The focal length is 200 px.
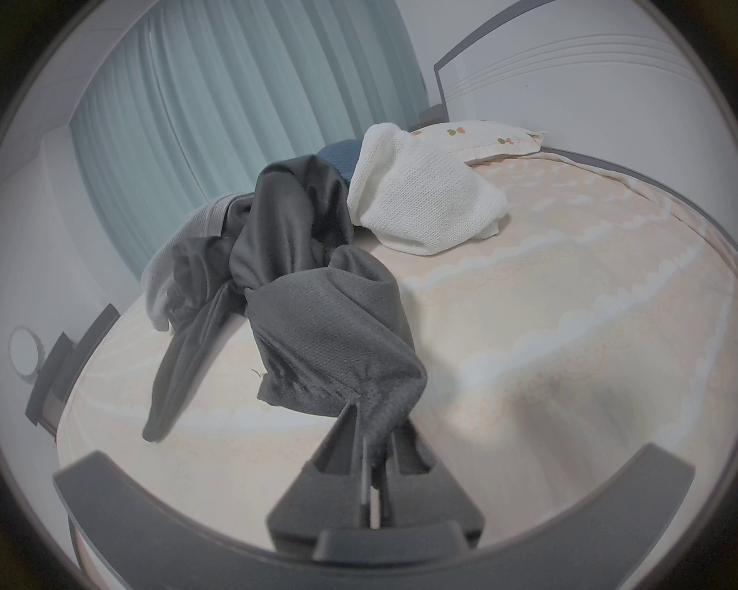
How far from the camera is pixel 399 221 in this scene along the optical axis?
15.7 cm

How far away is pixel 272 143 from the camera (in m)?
1.02

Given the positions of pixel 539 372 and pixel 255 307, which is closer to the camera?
pixel 539 372

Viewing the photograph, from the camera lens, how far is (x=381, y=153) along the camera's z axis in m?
0.14

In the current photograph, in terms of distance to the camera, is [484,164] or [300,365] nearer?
[300,365]

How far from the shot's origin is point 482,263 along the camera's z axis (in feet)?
0.44

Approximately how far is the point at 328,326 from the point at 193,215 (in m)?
0.27

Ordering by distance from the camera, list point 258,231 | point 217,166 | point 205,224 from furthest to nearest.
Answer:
1. point 217,166
2. point 205,224
3. point 258,231

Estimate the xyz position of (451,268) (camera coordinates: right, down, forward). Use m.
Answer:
(0.062, -0.020, 0.140)

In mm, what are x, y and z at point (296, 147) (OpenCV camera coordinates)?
(-463, -958, 1063)

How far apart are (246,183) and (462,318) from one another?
5.296ft

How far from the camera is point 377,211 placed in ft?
0.53

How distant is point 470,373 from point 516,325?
38mm

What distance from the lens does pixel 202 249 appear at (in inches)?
6.48

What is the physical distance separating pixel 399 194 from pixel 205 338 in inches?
8.13

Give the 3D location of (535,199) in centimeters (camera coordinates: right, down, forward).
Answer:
(20.8, -11.9, 18.7)

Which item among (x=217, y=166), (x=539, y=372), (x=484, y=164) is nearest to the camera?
(x=539, y=372)

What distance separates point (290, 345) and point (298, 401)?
0.095 ft

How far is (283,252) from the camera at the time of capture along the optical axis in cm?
13.9

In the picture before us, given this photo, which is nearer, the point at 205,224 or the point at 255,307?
the point at 255,307

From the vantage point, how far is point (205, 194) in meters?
1.15

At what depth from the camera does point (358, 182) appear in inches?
5.83

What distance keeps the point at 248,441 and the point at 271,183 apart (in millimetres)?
193
